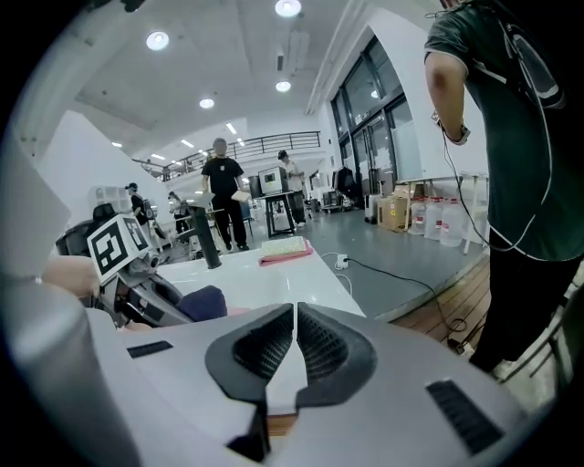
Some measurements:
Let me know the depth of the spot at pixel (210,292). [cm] About 19.0 centimetres
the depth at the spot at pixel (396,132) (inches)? About 89.0 inches
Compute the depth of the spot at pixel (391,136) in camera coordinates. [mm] About 2409 millimetres
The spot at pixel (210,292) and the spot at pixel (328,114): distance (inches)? About 261.3 inches
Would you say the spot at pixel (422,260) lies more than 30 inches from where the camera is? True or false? True
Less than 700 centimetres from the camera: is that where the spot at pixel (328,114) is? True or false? True
